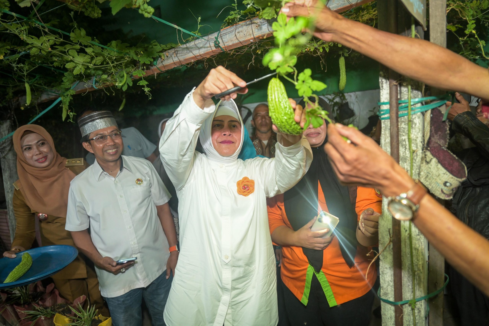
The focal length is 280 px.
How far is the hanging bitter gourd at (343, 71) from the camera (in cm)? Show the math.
Edge pixels: (342, 55), (342, 90)
Real size ≈ 33.9 cm
Apparent size = 90 - 55 = 35 px
Depth = focal length × real size / apparent size = 280 × 33.9 / 35 = 271.2 cm
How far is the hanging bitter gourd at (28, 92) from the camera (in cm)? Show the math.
Edge pixels: (25, 81), (27, 105)
Real size ≈ 26.9 cm
Apparent size = √((27 - 25)² + (105 - 81)²) = 24 px
Depth = focal length × real size / apparent size = 280 × 26.9 / 24 = 313.8 cm
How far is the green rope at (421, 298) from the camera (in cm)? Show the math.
Edge pixels: (376, 295), (449, 280)
Real size ≈ 39.3 cm
Apparent size = √((449 - 376)² + (295 - 280)²) = 75 px
Depth = focal length × real size / apparent size = 280 × 39.3 / 75 = 146.7 cm
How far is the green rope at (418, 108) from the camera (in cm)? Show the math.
Edge pixels: (380, 108), (450, 99)
Real size ≈ 33.0 cm
Apparent size = √((450 - 380)² + (108 - 99)²) = 71 px
Depth = focal length × real size / apparent size = 280 × 33.0 / 71 = 130.1 cm
